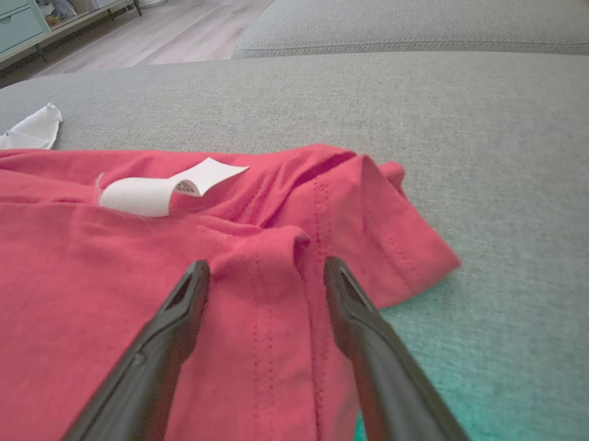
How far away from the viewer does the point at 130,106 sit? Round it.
25 cm

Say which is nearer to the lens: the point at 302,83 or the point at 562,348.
The point at 562,348

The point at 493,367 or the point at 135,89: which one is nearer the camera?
The point at 493,367

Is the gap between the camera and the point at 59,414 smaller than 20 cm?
Yep

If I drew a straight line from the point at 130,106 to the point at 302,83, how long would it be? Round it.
14 cm

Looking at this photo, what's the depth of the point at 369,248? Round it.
11 cm

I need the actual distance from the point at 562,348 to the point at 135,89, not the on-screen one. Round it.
34 cm

